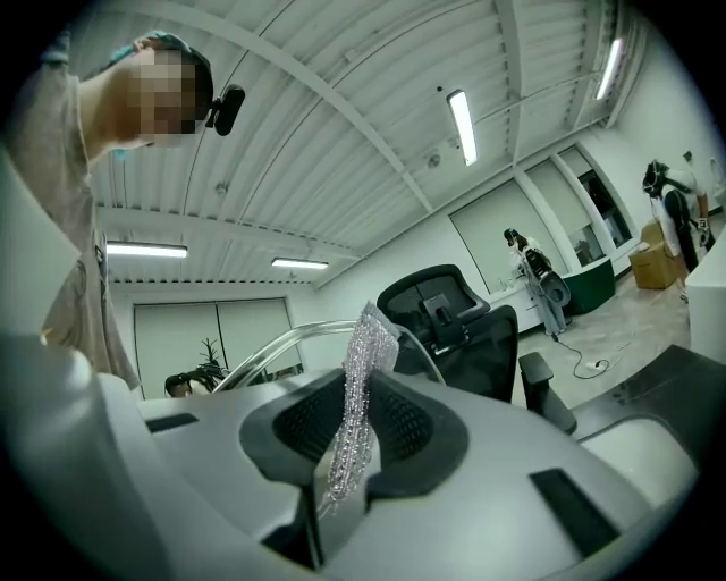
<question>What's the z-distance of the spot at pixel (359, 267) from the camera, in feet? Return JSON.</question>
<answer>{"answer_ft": 13.9}</answer>
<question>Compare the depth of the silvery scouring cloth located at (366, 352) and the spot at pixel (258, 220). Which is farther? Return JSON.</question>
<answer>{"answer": "spot at pixel (258, 220)"}</answer>
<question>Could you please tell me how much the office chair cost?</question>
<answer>I'm afraid the photo can't tell me what the chair cost.</answer>
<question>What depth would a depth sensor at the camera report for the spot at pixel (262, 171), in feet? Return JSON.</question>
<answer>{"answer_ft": 4.8}</answer>
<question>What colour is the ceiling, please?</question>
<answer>White.</answer>
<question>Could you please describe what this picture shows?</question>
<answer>A wide-angle view of a bright indoor room shows a shiny strip of material near the camera, office chairs, and several people in the room.</answer>
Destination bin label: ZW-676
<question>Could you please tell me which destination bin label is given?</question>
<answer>ZW-676.</answer>
